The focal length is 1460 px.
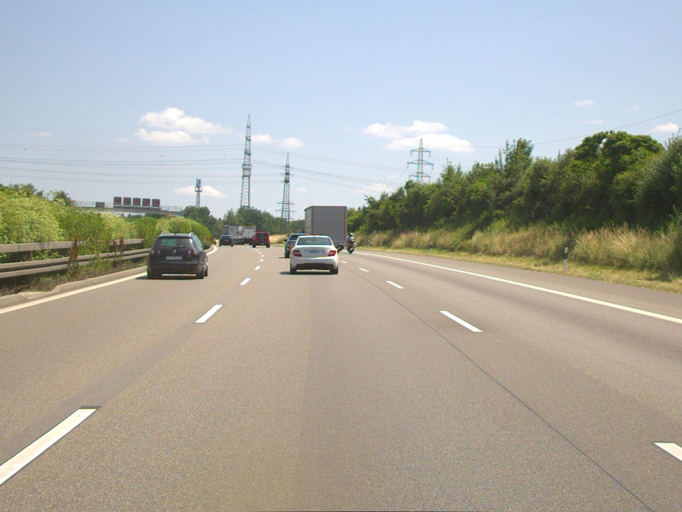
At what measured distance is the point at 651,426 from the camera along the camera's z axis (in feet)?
38.8

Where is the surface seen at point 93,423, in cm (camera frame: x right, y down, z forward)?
(-196, 132, 1160)

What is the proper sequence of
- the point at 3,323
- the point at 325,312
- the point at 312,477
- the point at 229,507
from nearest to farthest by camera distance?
1. the point at 229,507
2. the point at 312,477
3. the point at 3,323
4. the point at 325,312

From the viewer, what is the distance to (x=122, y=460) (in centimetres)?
988

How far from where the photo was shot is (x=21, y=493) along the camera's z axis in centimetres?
853

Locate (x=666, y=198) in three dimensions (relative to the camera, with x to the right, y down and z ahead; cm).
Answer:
(1493, -263, 6668)

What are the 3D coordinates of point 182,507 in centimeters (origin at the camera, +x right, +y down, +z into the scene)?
(-89, 140, 821)

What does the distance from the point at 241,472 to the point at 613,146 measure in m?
69.1

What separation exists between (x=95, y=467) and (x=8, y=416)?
2712 millimetres

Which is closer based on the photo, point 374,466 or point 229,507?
point 229,507

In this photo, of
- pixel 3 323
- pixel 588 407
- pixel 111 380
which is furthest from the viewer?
pixel 3 323

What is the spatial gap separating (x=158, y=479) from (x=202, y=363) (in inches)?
306

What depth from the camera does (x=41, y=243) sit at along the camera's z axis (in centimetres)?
3538

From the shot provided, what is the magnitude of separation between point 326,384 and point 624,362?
4544 mm

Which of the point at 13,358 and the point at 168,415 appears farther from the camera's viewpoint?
the point at 13,358

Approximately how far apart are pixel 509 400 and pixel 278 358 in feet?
15.9

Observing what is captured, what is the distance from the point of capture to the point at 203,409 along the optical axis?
1263cm

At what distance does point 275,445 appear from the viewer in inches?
413

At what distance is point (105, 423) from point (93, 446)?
1.24 meters

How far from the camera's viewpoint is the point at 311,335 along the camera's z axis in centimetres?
2153

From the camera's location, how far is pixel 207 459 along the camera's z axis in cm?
982

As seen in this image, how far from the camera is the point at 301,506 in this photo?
8.19 meters

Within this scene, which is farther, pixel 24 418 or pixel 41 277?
pixel 41 277
